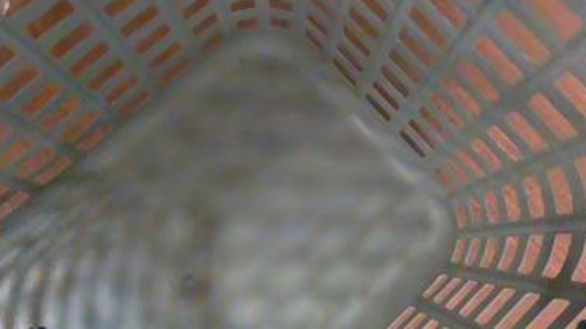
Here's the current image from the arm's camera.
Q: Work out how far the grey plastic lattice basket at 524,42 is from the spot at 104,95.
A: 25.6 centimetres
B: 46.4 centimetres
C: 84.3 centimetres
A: A
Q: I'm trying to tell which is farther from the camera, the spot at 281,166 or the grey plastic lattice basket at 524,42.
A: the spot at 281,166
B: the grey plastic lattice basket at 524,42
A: A
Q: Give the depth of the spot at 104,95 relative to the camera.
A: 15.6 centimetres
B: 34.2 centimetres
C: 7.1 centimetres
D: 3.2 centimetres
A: B
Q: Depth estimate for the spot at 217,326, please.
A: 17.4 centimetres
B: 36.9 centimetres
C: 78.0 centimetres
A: B
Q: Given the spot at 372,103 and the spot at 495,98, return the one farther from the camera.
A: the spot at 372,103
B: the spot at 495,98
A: A
